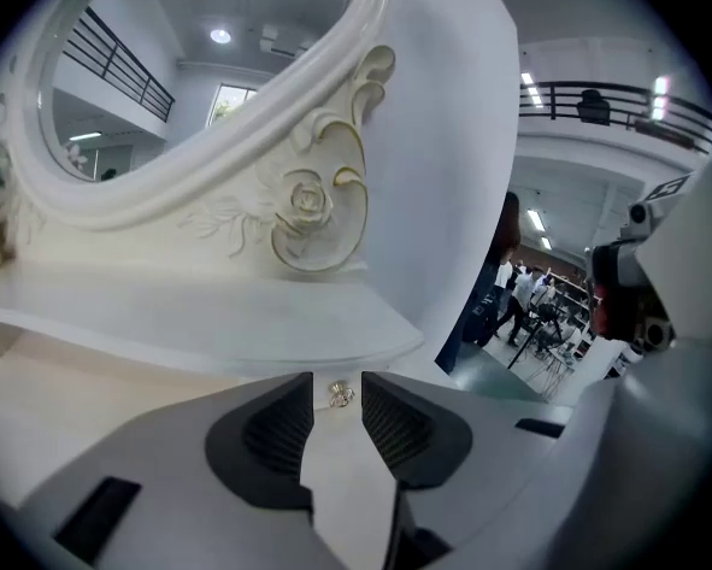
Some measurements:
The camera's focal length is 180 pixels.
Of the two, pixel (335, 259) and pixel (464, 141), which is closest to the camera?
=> pixel (335, 259)
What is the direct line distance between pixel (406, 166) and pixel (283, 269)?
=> 248 millimetres
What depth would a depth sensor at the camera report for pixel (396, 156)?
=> 245 millimetres
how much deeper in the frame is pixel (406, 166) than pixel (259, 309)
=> 107 millimetres
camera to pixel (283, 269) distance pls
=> 207 millimetres
